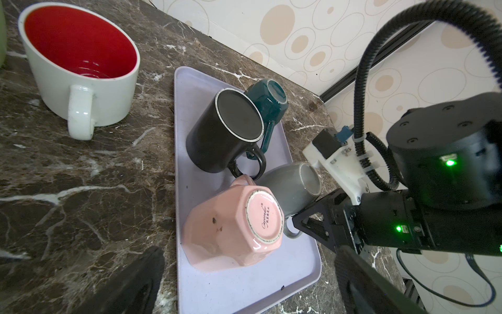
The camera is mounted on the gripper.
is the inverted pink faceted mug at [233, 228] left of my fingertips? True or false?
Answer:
True
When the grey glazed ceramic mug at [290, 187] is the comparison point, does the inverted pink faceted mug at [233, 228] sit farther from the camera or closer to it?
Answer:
Closer
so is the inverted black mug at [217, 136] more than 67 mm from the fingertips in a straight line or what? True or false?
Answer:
True
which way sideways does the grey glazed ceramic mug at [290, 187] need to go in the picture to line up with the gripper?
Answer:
Left
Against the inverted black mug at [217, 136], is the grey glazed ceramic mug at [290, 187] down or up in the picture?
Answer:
Down
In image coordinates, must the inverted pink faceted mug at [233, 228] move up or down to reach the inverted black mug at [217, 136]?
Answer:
Up
